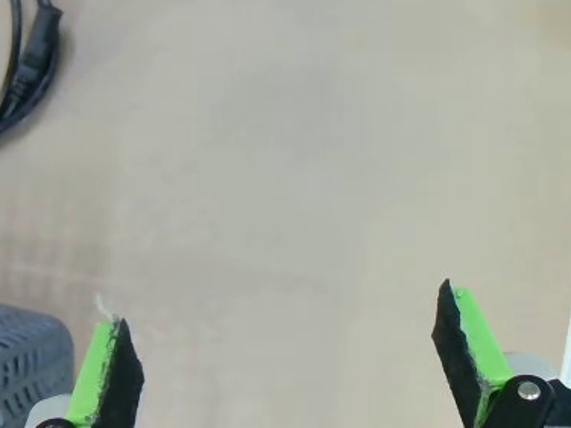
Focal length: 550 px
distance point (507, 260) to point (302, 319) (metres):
0.130
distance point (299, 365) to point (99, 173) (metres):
0.167
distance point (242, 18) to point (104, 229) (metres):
0.153
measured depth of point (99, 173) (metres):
0.322
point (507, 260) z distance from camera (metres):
0.319
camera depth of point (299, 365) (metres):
0.321
